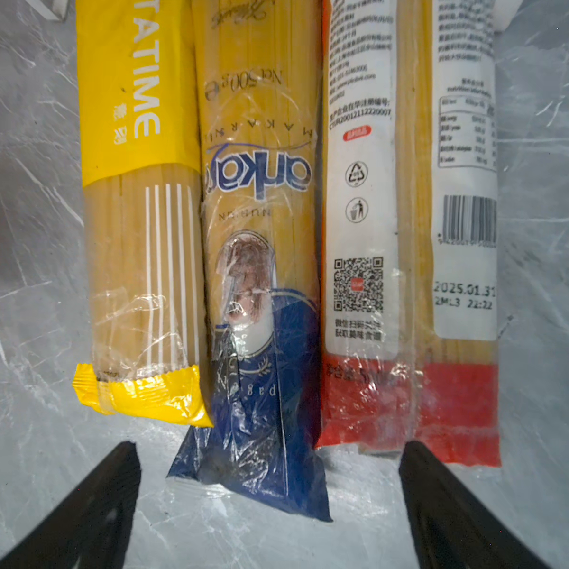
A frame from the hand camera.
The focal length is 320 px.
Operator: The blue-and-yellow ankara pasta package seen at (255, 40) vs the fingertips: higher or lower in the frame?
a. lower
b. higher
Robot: b.
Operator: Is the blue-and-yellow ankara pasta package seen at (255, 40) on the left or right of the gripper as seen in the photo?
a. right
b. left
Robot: b.
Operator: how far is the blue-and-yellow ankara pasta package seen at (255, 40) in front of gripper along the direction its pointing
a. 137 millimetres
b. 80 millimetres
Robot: a.
